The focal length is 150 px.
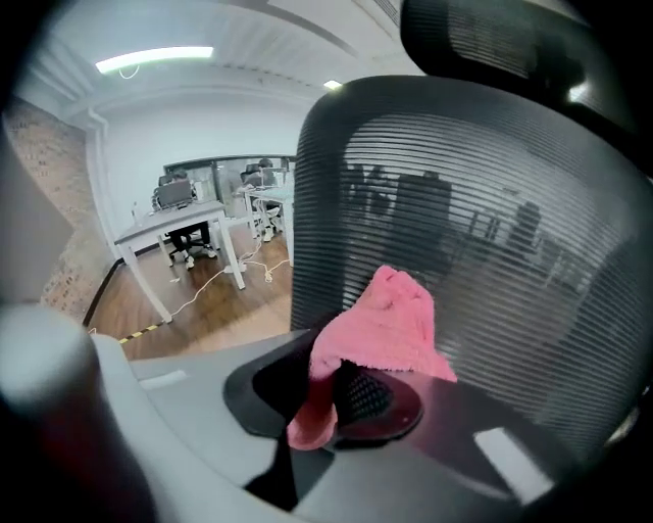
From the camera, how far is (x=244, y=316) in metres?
1.042

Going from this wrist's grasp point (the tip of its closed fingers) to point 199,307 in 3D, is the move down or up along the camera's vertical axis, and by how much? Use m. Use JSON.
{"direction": "down", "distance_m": 0.370}

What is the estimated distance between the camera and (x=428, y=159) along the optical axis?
0.233 ft

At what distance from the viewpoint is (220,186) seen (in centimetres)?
247.5

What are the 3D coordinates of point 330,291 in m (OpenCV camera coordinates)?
(0.002, 0.025, 0.110)

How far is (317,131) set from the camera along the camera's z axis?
4.15 inches

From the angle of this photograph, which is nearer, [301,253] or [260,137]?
[301,253]

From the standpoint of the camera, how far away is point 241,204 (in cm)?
291.1

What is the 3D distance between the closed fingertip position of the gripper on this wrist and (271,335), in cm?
101.6

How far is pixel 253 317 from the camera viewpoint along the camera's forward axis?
1041mm

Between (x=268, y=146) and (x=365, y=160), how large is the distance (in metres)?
3.597

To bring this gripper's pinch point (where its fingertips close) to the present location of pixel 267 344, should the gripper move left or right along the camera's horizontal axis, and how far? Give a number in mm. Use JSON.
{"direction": "left", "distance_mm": 27}

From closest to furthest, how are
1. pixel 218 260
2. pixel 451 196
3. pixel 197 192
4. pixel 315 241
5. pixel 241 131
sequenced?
pixel 451 196 → pixel 315 241 → pixel 197 192 → pixel 218 260 → pixel 241 131

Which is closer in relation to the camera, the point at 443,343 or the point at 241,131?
the point at 443,343

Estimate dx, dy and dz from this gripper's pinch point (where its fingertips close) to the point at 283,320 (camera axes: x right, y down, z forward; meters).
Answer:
(-0.317, 0.401, 0.942)

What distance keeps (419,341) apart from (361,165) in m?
0.116

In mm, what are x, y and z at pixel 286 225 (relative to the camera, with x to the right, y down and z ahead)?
(-381, -297, 1368)

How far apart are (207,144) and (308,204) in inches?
131.24

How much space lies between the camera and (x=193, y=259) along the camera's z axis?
1.603 m

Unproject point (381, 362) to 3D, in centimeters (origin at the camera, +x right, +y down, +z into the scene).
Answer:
(2.8, 5.4, 6.9)

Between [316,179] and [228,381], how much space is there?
12.8 cm

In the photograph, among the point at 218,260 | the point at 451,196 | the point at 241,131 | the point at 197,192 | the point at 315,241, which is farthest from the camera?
the point at 241,131

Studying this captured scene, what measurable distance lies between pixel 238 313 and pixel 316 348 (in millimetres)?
1246

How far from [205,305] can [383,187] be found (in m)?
1.518

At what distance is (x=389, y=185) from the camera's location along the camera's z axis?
0.084 meters

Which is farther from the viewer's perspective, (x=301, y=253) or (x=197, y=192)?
(x=197, y=192)

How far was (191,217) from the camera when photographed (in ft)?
2.585
